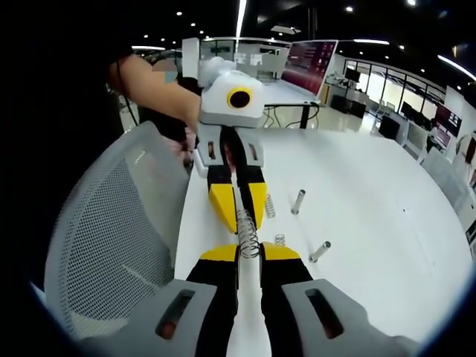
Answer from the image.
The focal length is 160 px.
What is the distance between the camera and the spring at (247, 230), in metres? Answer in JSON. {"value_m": 0.133}
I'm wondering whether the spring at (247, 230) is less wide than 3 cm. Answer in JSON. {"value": true}
